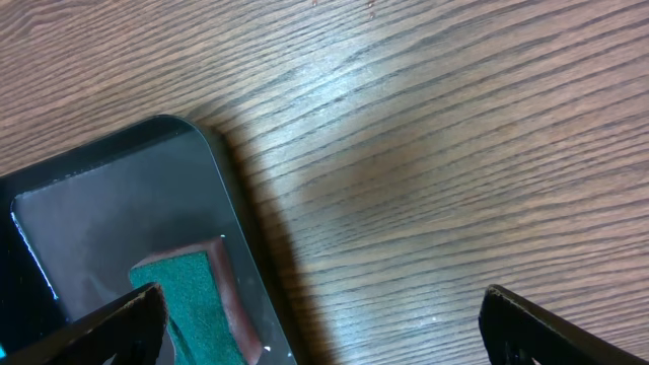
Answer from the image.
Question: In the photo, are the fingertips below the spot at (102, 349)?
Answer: No.

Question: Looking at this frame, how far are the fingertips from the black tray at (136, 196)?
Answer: Roughly 18.3 cm.

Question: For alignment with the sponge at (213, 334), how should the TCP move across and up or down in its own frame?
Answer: 6.9 cm left / 10.4 cm down.

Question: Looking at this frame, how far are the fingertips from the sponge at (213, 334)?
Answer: Roughly 14.6 cm.

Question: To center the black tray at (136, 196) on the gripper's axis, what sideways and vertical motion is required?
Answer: 12.8 cm left / 3.1 cm down.

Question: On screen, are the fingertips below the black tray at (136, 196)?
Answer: Yes.

